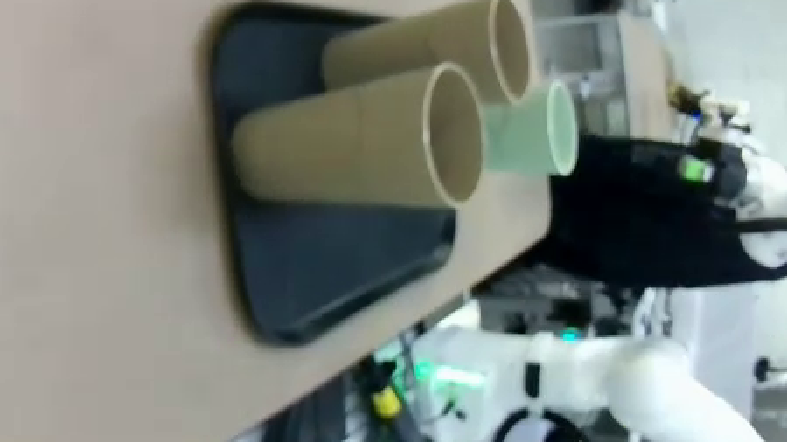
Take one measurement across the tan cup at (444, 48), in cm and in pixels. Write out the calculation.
Real span ≈ 16.9 cm
Opposite edges: (326, 48), (530, 48)
Apparent span = 530 − 326 = 204 px
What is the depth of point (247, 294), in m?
0.442
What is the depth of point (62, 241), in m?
0.331
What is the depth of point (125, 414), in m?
0.364
